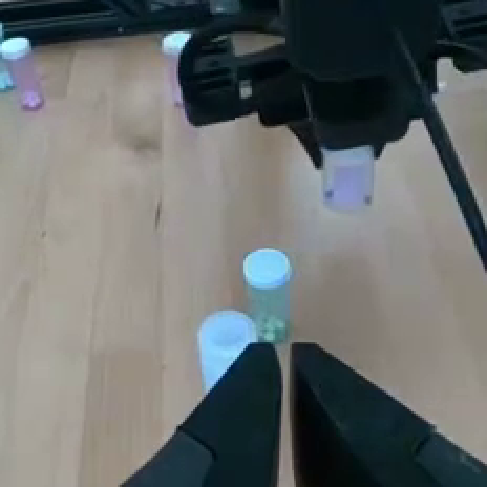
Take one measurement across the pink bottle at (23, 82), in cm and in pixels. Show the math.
Actual size ≈ 7.0 cm
Opposite edges: (12, 38), (31, 111)
Apparent size = √((31 - 12)² + (111 - 38)²) = 75 px
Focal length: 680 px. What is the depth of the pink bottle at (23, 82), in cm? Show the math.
Distance = focal length · actual size / apparent size = 680 · 7.0 / 75 = 63.5 cm
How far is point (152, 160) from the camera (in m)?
0.575
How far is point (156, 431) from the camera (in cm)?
39.5
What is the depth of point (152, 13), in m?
0.735
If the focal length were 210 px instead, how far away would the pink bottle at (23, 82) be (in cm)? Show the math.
Distance = focal length · actual size / apparent size = 210 · 7.0 / 75 = 19.6 cm
